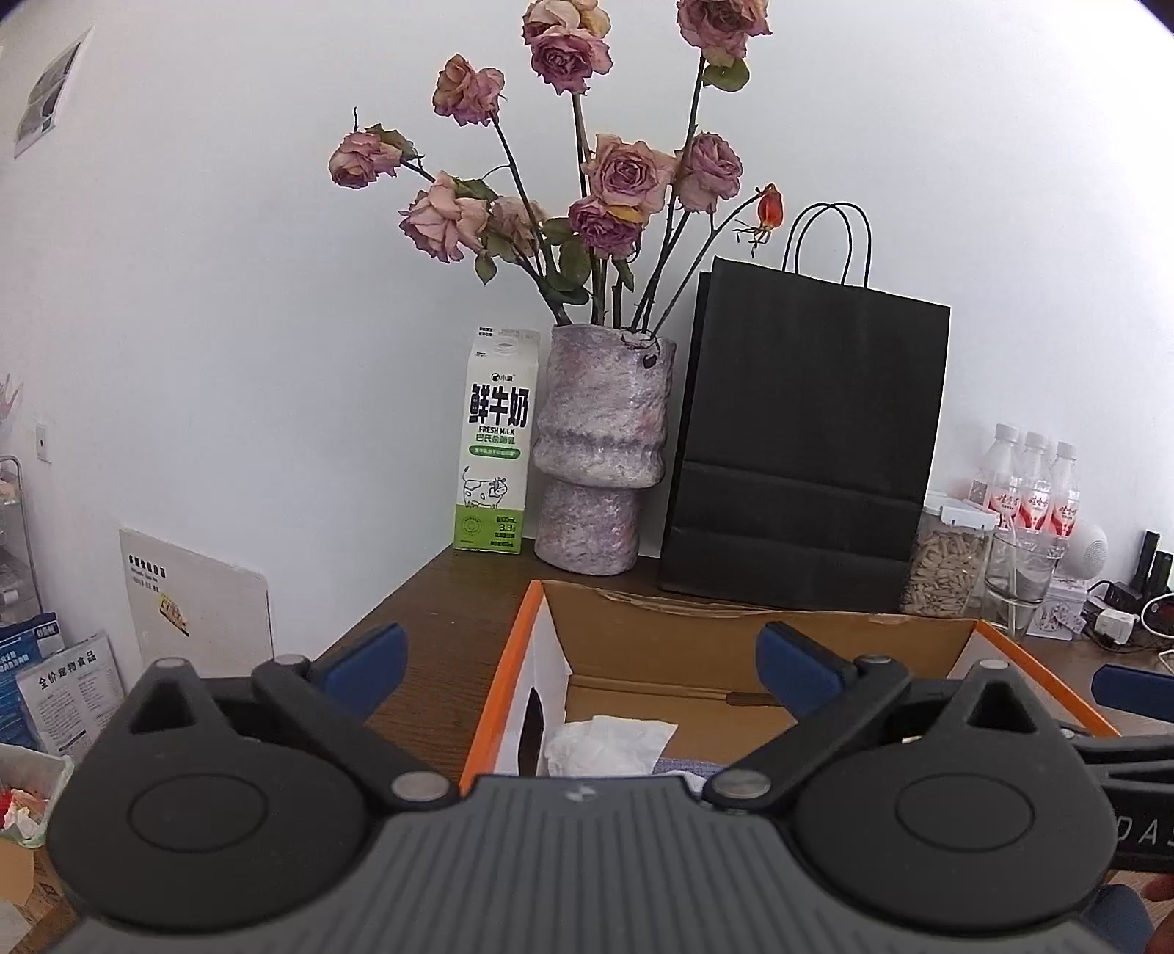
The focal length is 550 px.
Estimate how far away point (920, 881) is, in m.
0.04
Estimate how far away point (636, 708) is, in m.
0.32
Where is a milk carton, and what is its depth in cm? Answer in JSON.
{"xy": [503, 362], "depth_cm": 53.5}
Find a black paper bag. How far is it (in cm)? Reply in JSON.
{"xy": [813, 385], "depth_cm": 48.5}
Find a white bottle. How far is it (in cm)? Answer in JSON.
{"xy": [996, 481], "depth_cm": 52.1}
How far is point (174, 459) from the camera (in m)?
0.74
